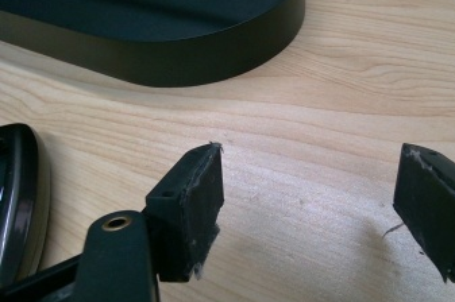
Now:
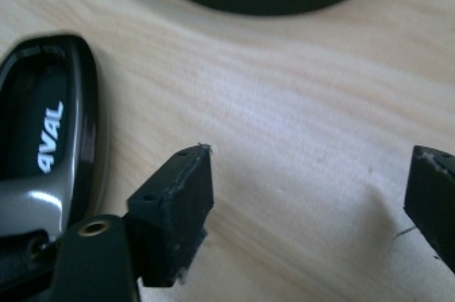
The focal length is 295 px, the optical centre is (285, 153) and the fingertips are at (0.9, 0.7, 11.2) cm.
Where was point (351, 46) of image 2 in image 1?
[276, 97]
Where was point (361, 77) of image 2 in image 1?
[287, 121]
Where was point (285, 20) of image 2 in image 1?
[215, 85]
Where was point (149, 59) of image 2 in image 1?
[93, 136]
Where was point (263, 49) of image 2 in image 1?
[198, 111]
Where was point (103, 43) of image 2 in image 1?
[51, 129]
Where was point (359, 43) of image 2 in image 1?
[283, 93]
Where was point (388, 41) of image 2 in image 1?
[308, 87]
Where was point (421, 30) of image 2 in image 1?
[337, 74]
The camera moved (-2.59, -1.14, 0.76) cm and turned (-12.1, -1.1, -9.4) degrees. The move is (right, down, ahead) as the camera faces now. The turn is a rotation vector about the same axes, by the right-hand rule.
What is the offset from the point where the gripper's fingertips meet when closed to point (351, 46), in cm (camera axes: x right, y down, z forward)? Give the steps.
In image 1: (276, 97)
Lens distortion: small
With the camera's turn undone = (276, 97) rotated by (12.1, 1.1, 9.4) degrees = (296, 29)
Disparity in x = 296 - 351 = -55 px
Pixels from centre = 296 - 285 = 11 px
Depth = (focal length × move right - pixels from centre × move ahead) / disparity = (295 × (-2.59) - 11 × 0.76) / (-55) = (-764.05 - 8.36) / (-55) = -772.41 / (-55) = 14.0 cm
Right of the camera = (x - centre x) × depth / focal length = (351 - 285) × 14.0 / 295 = 3.1 cm
Down from the camera = (y - centre y) × depth / focal length = (46 - 153) × 14.0 / 295 = -5.1 cm
From the fingertips = (right, down, depth) - fingertips = (3.1, -5.1, 14.0) - (0.9, 0.7, 11.2) = (2.2, -5.8, 2.8) cm
Would closing now pinch that exact spot? no
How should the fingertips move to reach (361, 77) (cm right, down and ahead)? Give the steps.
In image 1: (287, 121)
Lens distortion: small
With the camera's turn undone = (287, 121) rotated by (12.1, 1.1, 9.4) degrees = (304, 57)
Disparity in x = 304 - 361 = -57 px
Pixels from centre = 304 - 285 = 19 px
Depth = (focal length × move right - pixels from centre × move ahead) / disparity = (295 × (-2.59) - 19 × 0.76) / (-57) = (-764.05 - 14.44) / (-57) = -778.49 / (-57) = 13.7 cm
Right of the camera = (x - centre x) × depth / focal length = (361 - 285) × 13.7 / 295 = 3.5 cm
Down from the camera = (y - centre y) × depth / focal length = (77 - 153) × 13.7 / 295 = -3.5 cm
From the fingertips = (right, down, depth) - fingertips = (3.5, -3.5, 13.7) - (0.9, 0.7, 11.2) = (2.6, -4.2, 2.5) cm
Would closing now pinch that exact spot? no
